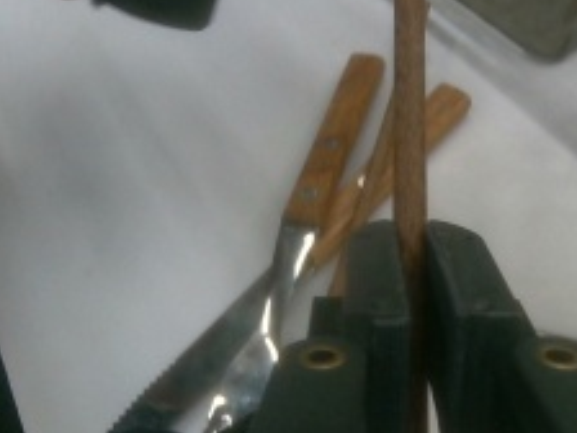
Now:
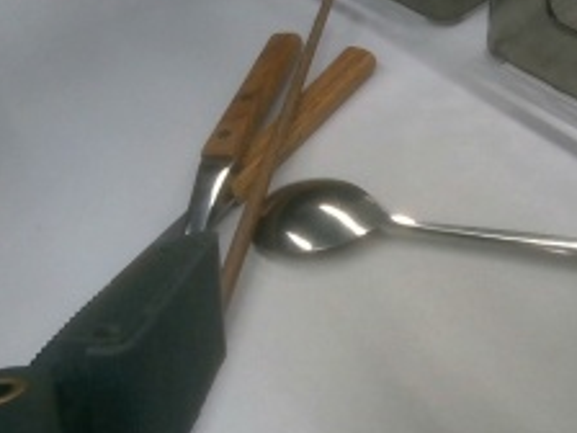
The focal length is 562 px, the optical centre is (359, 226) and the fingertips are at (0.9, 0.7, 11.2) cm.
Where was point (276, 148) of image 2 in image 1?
[365, 208]
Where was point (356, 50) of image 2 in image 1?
[450, 89]
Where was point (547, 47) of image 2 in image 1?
out of view
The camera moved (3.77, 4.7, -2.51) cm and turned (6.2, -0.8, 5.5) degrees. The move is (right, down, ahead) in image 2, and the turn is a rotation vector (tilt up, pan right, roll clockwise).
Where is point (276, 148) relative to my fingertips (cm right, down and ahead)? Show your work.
In image 1: (365, 208)
Lens distortion: small
With the camera's turn undone = (365, 208) rotated by (-6.2, 0.8, -5.5) degrees = (374, 268)
Parallax in y = 268 - 148 = 120 px
Pixels from centre = 268 - 226 = 42 px
Depth = (focal length * move down - pixels from centre * move ahead) / parallax = (562 * 4.7 - 42 * (-2.51)) / 120 = (2641.4 - (-105.42)) / 120 = 2746.82 / 120 = 22.9 cm
Right of the camera = (x - centre x) * depth / focal length = (276 - 359) * 22.9 / 562 = -3.4 cm
Down from the camera = (y - centre y) * depth / focal length = (148 - 226) * 22.9 / 562 = -3.2 cm
From the fingertips = (right, down, depth) - fingertips = (-3.4, -3.2, 22.9) - (0.9, 0.7, 11.2) = (-4.3, -3.9, 11.7) cm
Is that point where the fingertips would close? no
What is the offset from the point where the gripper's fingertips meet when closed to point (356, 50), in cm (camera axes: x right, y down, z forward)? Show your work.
In image 1: (450, 89)
Lens distortion: small
With the camera's turn undone = (450, 89) rotated by (-6.2, 0.8, -5.5) degrees = (446, 143)
Parallax in y = 143 - 50 = 93 px
Pixels from centre = 143 - 226 = -83 px
Depth = (focal length * move down - pixels from centre * move ahead) / parallax = (562 * 4.7 - (-83) * (-2.51)) / 93 = (2641.4 - 208.33) / 93 = 2433.07 / 93 = 26.2 cm
Right of the camera = (x - centre x) * depth / focal length = (356 - 359) * 26.2 / 562 = -0.1 cm
Down from the camera = (y - centre y) * depth / focal length = (50 - 226) * 26.2 / 562 = -8.2 cm
From the fingertips = (right, down, depth) - fingertips = (-0.1, -8.2, 26.2) - (0.9, 0.7, 11.2) = (-1.0, -8.9, 15.0) cm
Is that point where the fingertips would close? no
